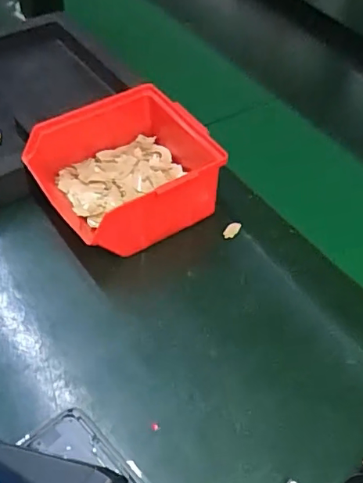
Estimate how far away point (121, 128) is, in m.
0.390
